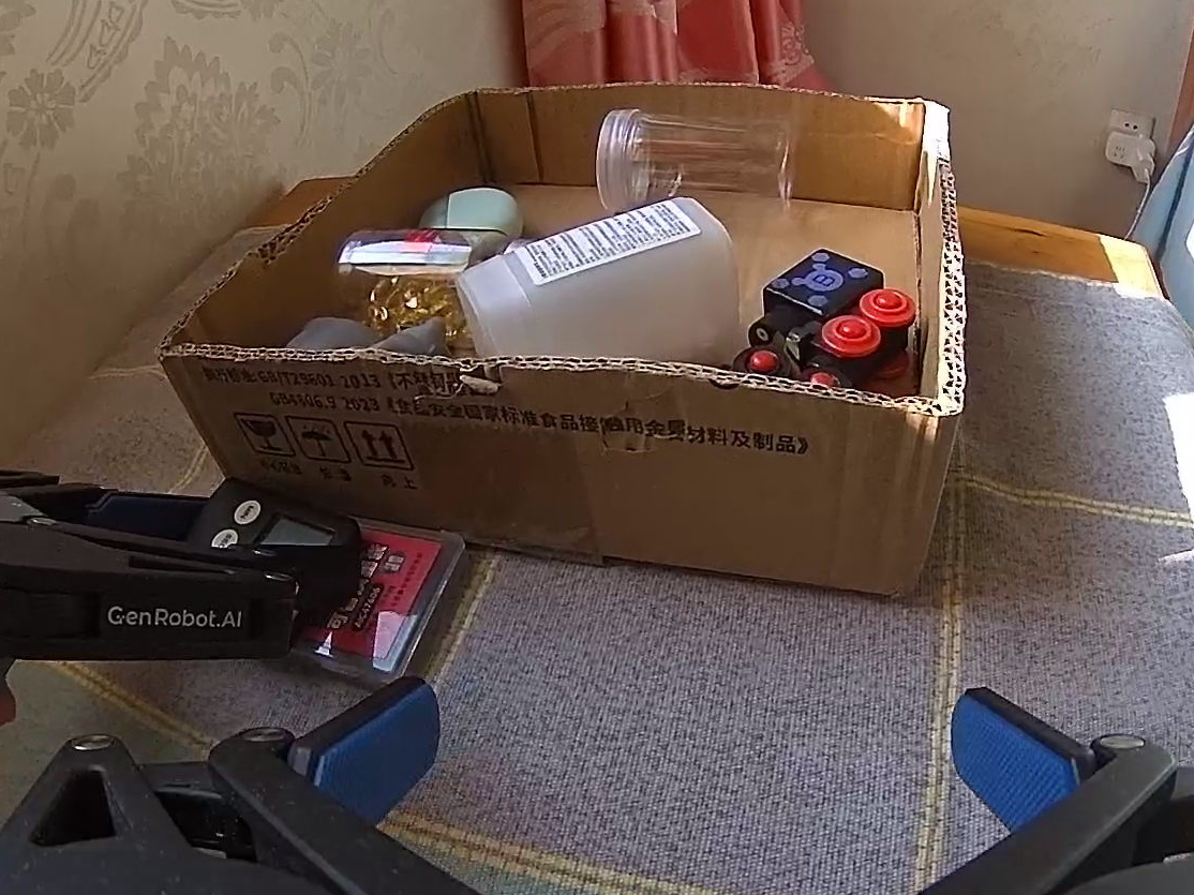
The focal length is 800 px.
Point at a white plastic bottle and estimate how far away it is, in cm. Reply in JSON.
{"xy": [638, 284], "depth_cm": 23.6}
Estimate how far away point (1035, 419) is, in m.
0.298
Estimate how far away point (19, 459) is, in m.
0.299
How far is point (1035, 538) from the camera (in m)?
0.257
